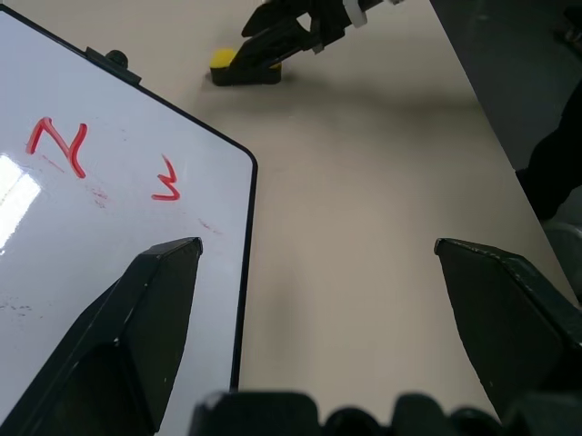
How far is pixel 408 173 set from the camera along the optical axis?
0.863 feet

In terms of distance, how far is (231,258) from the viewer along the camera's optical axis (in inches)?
7.93

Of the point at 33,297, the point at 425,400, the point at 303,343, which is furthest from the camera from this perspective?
the point at 303,343

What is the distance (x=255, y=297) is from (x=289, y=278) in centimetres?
2.2

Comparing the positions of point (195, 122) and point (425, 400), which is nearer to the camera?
point (425, 400)

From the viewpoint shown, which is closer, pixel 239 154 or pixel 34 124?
pixel 34 124

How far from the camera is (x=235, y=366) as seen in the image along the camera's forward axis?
0.549ft

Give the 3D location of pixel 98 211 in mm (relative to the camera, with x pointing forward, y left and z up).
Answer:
(167, 90, 4)

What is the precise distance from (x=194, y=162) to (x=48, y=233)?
9.5 cm

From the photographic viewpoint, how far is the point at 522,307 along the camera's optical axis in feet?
0.220

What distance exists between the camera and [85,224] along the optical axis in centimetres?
16.0

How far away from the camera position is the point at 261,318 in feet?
0.642

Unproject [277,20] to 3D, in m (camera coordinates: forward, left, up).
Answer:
(0.290, 0.011, 0.163)

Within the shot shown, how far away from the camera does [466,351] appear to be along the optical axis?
0.284 feet

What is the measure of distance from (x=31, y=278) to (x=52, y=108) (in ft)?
0.300

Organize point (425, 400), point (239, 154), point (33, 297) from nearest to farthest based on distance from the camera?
point (425, 400) → point (33, 297) → point (239, 154)

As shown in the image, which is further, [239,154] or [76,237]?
[239,154]

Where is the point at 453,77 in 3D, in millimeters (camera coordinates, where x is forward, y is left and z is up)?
(331, -151, 132)

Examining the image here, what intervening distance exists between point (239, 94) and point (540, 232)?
0.254 meters

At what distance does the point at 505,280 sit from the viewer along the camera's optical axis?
72mm

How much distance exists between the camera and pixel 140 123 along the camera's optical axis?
0.692 feet

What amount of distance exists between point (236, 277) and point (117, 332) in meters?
0.139

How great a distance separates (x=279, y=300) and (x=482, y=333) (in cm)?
13.3
